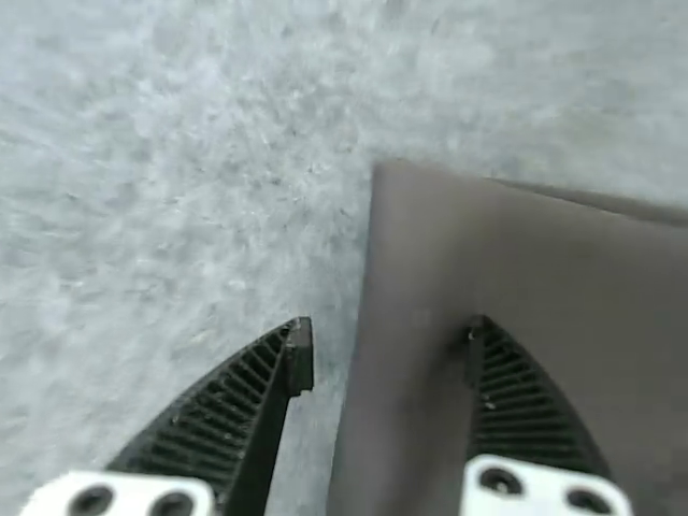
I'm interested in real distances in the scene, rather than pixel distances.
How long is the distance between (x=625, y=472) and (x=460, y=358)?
60mm

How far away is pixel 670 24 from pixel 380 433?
13.9cm

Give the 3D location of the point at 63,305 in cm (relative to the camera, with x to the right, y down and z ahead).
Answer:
(-7.1, 1.4, 13.0)

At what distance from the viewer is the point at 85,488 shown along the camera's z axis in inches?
2.81

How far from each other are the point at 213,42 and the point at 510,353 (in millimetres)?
103

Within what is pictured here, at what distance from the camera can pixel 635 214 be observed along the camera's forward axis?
0.458 ft

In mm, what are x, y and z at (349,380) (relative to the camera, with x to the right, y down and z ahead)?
(5, 36, 138)

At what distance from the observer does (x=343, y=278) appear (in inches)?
5.37

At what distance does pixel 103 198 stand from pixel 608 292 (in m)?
0.137

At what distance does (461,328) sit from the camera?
0.439ft

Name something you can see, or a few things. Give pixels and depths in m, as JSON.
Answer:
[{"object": "cloth", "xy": [538, 278], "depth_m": 0.133}]

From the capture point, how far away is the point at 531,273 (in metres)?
0.133

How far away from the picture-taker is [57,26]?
11.9cm

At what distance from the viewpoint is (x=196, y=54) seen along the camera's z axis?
12.3 cm

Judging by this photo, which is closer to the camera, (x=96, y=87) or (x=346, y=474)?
(x=96, y=87)

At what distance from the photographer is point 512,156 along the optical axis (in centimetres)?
13.5
